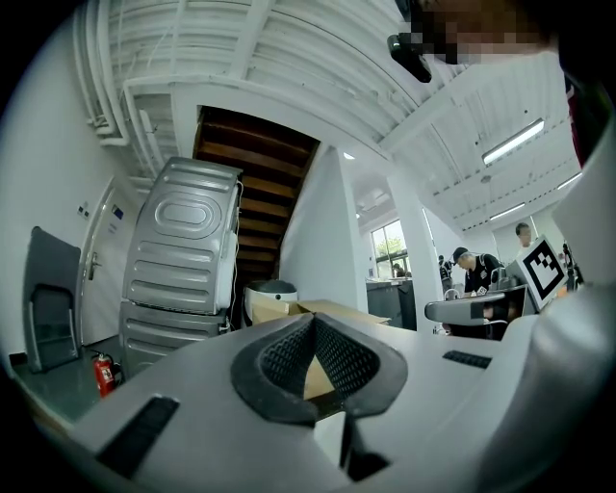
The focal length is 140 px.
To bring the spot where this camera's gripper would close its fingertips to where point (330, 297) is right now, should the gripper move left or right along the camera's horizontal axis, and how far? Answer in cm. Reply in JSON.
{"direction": "right", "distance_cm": 16.4}

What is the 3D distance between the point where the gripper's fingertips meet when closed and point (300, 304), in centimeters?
89.2

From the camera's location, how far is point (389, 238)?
4.34 meters

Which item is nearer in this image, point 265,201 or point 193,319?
point 193,319

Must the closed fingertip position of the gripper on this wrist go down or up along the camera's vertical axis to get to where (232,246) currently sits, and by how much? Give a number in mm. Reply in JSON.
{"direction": "up", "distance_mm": 40}

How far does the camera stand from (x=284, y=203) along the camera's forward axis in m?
1.84

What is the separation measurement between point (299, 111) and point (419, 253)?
1.74m

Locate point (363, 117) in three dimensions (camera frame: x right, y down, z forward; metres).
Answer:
(0.572, -1.349, 1.197)

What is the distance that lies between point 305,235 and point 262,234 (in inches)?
26.66

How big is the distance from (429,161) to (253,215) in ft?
8.92

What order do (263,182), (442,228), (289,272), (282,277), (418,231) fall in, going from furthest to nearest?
(442,228)
(282,277)
(289,272)
(263,182)
(418,231)

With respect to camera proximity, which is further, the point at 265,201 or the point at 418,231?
the point at 265,201

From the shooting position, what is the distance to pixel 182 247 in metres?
0.55

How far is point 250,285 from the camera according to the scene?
132.9 centimetres

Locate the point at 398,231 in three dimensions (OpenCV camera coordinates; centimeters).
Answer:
(276.3, -41.0, 406.0)

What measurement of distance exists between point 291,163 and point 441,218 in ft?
11.81

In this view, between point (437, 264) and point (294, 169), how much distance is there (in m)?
1.88

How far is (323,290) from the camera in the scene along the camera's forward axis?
1.22 metres

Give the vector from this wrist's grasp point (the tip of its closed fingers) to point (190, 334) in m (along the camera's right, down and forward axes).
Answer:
(-0.523, 0.336, 0.352)

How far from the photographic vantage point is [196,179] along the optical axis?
0.65 metres

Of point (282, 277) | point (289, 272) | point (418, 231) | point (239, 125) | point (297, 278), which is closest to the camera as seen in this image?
point (239, 125)

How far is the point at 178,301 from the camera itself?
1.594ft

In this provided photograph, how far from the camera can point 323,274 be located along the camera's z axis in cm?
126.6

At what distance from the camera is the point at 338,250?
1.13 m

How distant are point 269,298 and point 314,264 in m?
0.65

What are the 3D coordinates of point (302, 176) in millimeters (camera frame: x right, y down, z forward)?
(-77, -789, 1586)

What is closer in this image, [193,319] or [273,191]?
[193,319]
